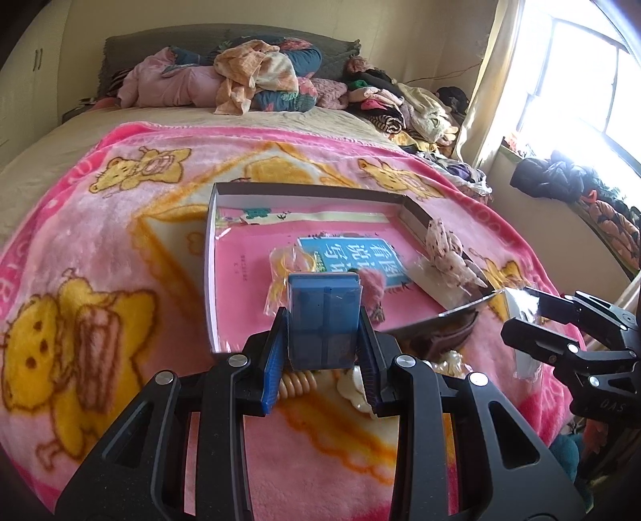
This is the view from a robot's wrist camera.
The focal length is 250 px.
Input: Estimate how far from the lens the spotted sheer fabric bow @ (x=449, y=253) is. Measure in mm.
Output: 246
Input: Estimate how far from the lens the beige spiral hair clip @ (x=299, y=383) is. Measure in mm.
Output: 150
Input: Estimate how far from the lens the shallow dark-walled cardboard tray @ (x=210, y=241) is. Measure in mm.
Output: 211
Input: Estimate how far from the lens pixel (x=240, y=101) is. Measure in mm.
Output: 857
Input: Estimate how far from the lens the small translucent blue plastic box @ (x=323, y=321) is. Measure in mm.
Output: 98
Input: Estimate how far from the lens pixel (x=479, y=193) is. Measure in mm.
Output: 1181
